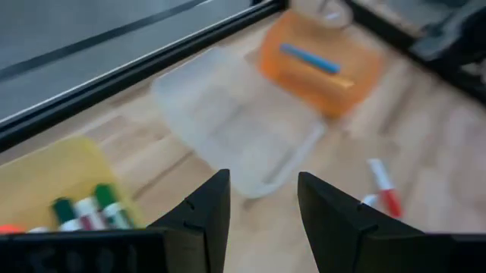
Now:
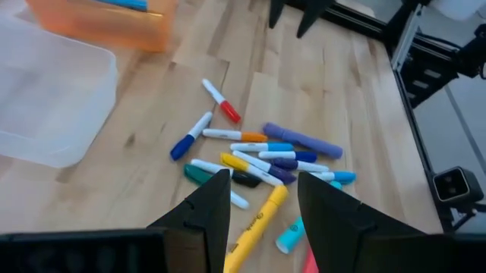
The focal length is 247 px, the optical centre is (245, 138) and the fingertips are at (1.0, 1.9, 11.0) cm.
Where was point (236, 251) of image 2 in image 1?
out of view
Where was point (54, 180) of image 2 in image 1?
[239, 205]
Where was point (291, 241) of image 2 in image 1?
out of view
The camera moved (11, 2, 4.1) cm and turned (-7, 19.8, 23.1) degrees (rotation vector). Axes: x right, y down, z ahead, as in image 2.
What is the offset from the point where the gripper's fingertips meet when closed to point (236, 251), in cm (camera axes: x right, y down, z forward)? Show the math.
Same point in image 1: out of view, so can't triangulate
Estimated depth ≈ 24.0 cm
Right of the camera = (x - centre x) × depth / focal length = (236 - 245) × 24.0 / 247 = -0.9 cm
Down from the camera = (y - centre y) × depth / focal length = (251 - 138) × 24.0 / 247 = 11.0 cm
Offset = (right, down, depth) - fingertips = (-0.9, 11.0, 24.0) - (1.0, 1.9, 11.0) = (-1.9, 9.1, 13.0) cm
Between the fingers? no
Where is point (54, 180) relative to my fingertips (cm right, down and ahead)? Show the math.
Same point in image 1: (239, 205)
Lens distortion: small
Without the rotation = (239, 205) rotated by (7, -19.8, -23.1) degrees = (175, 191)
Parallax in x = 175 - 54 = 121 px
Pixels from centre = 175 - 245 = -70 px
Depth = (focal length × move right - pixels from centre × move ahead) / parallax = (247 × 11 - (-70) × 4.1) / 121 = (2717 - (-287)) / 121 = 3004 / 121 = 24.8 cm
Right of the camera ≈ -19.4 cm
Down from the camera ≈ 4.2 cm
Offset = (right, down, depth) - fingertips = (-19.4, 4.2, 24.8) - (1.0, 1.9, 11.0) = (-20.4, 2.3, 13.8) cm
Between the fingers? no
